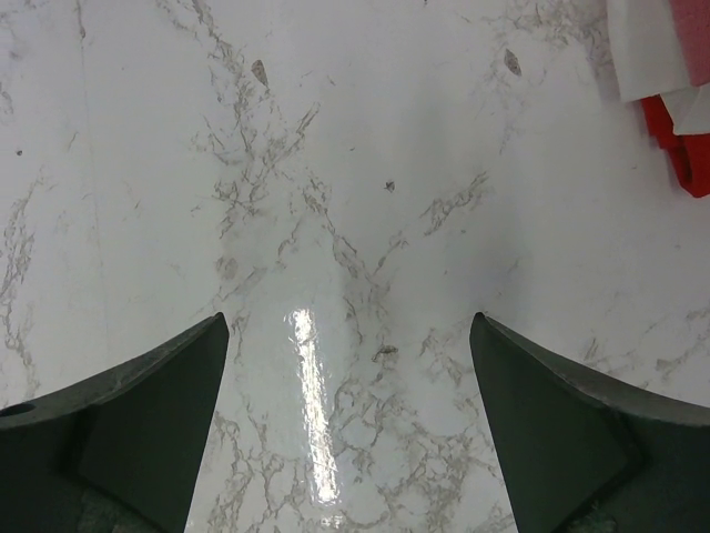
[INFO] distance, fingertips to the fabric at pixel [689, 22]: 144 mm.
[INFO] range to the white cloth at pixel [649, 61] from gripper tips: 150 mm.
